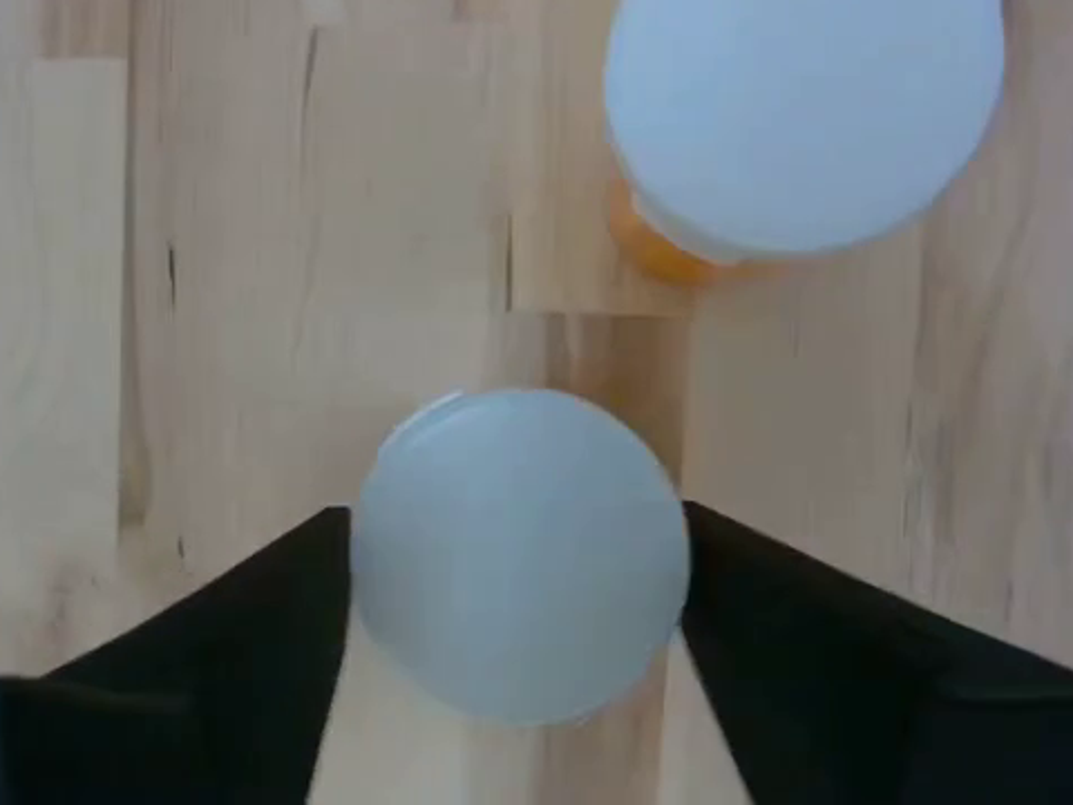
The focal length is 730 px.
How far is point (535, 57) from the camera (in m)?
0.153
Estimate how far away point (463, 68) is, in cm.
15.6
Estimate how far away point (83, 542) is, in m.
0.178
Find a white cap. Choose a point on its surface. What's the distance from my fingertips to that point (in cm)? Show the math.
Where the fingertips would meet: at (505, 536), depth: about 11.0 cm
White cap: at (801, 108), depth: about 8.5 cm
Ahead = object depth - fingertip depth = 8.5 - 11.0 = -2.5 cm
Right of the fingertips: about 3.3 cm
Down from the fingertips: about -5.5 cm
Distance = sqrt(ahead^2 + right^2 + down^2) = sqrt((-2.5)^2 + 3.3^2 + (-5.5)^2) = 6.9 cm
